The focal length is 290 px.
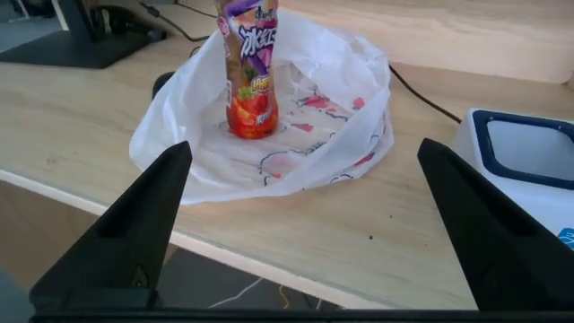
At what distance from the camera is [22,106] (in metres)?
0.457

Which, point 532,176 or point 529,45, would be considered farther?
point 529,45

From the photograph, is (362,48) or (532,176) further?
(362,48)

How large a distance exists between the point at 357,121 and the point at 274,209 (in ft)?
0.444

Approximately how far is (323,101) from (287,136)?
0.365 feet

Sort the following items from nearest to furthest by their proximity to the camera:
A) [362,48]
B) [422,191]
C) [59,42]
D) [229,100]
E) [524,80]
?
[422,191] → [229,100] → [362,48] → [524,80] → [59,42]

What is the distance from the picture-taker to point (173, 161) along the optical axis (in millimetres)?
107

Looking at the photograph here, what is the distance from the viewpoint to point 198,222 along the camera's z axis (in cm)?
26.6

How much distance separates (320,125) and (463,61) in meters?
0.353

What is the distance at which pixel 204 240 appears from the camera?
252 millimetres

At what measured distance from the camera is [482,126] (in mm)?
266

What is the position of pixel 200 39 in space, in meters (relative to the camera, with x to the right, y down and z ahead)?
(-0.200, -0.292, 0.697)

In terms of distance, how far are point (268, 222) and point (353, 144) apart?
12.2 centimetres

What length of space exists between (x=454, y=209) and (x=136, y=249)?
9.6cm

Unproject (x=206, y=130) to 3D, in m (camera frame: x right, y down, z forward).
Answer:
(-0.093, -0.039, 0.353)

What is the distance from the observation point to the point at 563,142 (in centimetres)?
25.0

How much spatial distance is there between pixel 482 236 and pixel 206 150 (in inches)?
10.90

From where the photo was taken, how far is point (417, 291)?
8.57 inches

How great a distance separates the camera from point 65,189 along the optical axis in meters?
0.313

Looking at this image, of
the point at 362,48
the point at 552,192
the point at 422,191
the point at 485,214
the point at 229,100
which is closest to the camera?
the point at 485,214

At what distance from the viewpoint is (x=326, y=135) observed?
376 millimetres

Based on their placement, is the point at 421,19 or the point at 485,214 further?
the point at 421,19

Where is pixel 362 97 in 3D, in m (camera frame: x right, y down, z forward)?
(0.108, -0.091, 0.408)
